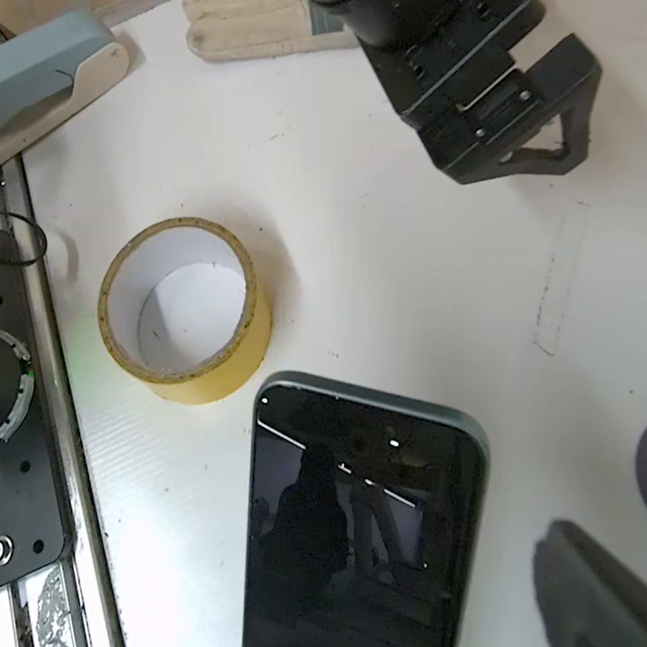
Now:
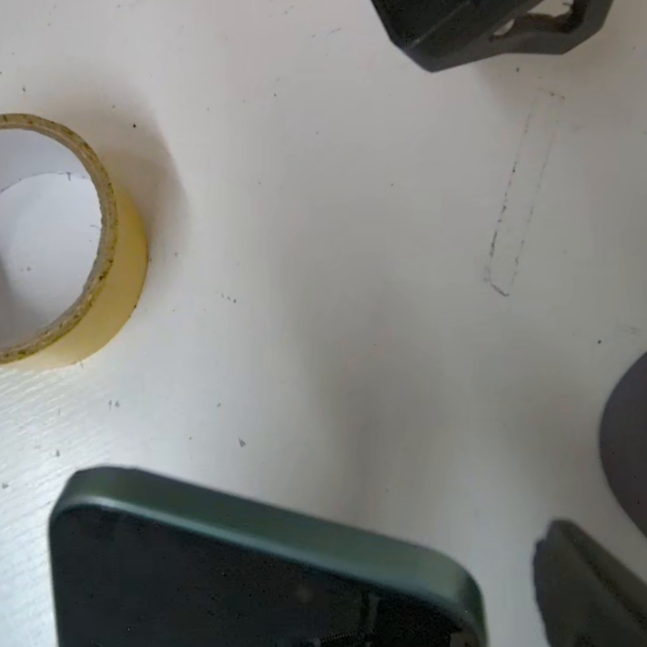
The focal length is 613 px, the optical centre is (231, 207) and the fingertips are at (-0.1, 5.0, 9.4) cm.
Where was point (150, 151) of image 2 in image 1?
[272, 247]
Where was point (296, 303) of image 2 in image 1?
[384, 358]
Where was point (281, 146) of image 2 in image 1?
[369, 243]
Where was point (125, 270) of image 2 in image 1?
[260, 325]
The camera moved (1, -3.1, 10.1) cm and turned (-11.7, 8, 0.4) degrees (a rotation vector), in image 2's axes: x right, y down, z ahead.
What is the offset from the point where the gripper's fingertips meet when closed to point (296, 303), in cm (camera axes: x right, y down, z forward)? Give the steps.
Match in image 1: (384, 358)
Lens distortion: small, but non-square pixels can throw off triangulation
Estimated depth ≈ 25.5 cm
Right of the camera ≈ 2.7 cm
Down from the camera ≈ 3.8 cm
From the fingertips = (right, down, depth) - fingertips = (2.7, 3.8, 25.5) - (-0.1, 5.0, 9.4) = (2.8, -1.2, 16.1) cm
Would the fingertips close on that exact spot? no
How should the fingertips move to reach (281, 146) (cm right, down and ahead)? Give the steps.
Match in image 1: (369, 243)
Lens distortion: small, but non-square pixels can throw off triangulation
Estimated depth ≈ 27.3 cm
Right of the camera = (x - centre x) * depth / focal length = (281 - 231) * 27.3 / 613 = 2.2 cm
Down from the camera = (y - centre y) * depth / focal length = (146 - 207) * 27.3 / 613 = -2.7 cm
From the fingertips = (right, down, depth) - fingertips = (2.2, -2.7, 27.3) - (-0.1, 5.0, 9.4) = (2.3, -7.7, 17.9) cm
Would the fingertips close on that exact spot? no
